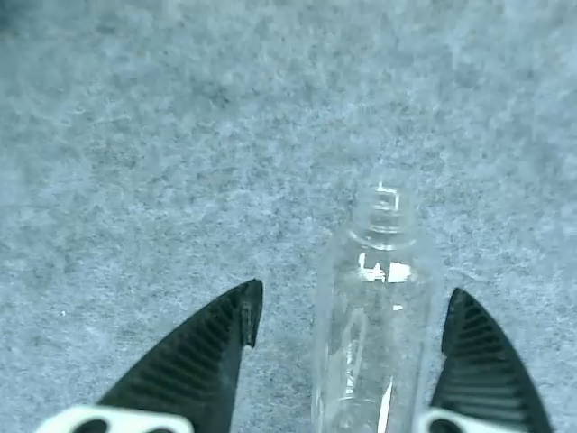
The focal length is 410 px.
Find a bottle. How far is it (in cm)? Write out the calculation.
Position in the image: (380, 281)
Endpoints: (315, 300), (431, 307)
Size in the image = sqrt((431 - 315)^2 + (307 - 300)^2) = 116 px
Physical size ≈ 4.4 cm
Depth = focal length * physical size / size in the image = 410 * 4.4 / 116 = 15.6 cm
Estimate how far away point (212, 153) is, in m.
0.142
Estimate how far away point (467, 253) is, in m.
0.154
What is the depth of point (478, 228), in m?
0.151
